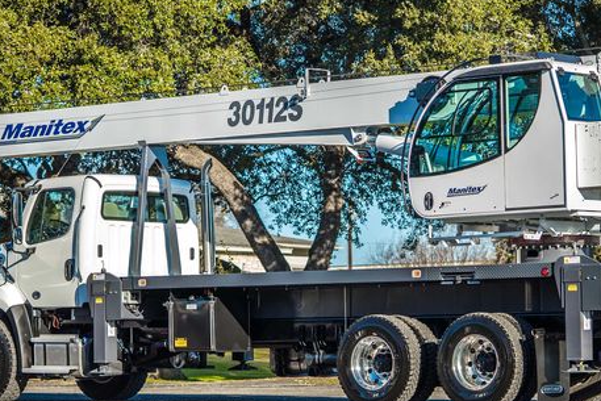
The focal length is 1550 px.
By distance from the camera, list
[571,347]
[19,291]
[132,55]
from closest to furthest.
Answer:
1. [571,347]
2. [19,291]
3. [132,55]

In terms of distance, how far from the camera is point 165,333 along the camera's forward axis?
64.4 feet

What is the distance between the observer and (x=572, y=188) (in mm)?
16987

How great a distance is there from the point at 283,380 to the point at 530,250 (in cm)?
1567

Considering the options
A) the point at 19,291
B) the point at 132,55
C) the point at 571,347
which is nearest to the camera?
the point at 571,347

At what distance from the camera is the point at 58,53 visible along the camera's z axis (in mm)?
29290

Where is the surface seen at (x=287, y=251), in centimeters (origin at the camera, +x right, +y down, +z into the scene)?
(-52, 203, 6167)

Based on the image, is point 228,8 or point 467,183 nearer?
point 467,183

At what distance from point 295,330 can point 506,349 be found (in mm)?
3425

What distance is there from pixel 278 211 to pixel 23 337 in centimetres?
1640

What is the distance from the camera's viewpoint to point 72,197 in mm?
20202

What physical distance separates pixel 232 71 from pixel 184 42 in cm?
129

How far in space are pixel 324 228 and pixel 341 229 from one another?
2907mm

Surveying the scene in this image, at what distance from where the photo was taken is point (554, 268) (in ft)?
54.3

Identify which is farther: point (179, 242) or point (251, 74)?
point (251, 74)

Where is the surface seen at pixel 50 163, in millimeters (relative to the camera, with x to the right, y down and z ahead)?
(-4678, -691, 29154)

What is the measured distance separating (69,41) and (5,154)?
26.4 ft

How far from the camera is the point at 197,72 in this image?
3051cm

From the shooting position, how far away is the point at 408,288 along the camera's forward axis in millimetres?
17928

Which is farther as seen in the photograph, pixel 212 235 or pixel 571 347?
pixel 212 235

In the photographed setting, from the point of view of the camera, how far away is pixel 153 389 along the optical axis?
27965mm

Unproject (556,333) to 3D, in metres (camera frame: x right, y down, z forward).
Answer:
(2.79, 1.44, 16.88)

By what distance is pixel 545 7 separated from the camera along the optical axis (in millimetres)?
32121
